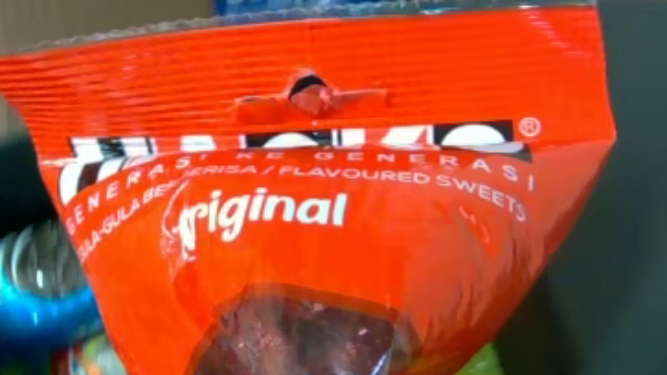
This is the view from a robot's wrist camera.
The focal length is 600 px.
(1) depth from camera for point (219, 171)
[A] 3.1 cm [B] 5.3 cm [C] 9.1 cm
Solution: [C]
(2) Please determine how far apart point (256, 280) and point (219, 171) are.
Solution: 2.2 cm
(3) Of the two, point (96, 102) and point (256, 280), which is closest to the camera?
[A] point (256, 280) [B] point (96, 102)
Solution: [A]
